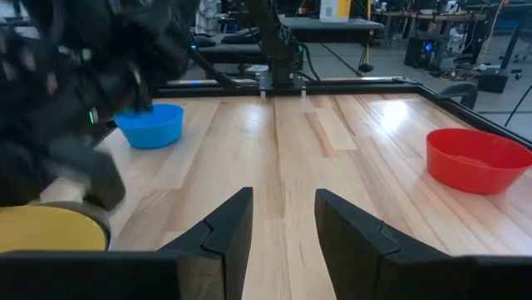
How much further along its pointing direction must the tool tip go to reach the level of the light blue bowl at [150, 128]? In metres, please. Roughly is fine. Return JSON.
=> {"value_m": 0.34}
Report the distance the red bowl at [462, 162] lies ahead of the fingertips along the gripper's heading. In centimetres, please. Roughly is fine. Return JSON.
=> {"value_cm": 21}
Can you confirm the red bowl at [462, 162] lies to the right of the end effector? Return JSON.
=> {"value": true}
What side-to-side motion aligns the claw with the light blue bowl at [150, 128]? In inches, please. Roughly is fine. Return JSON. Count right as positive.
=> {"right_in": -8}
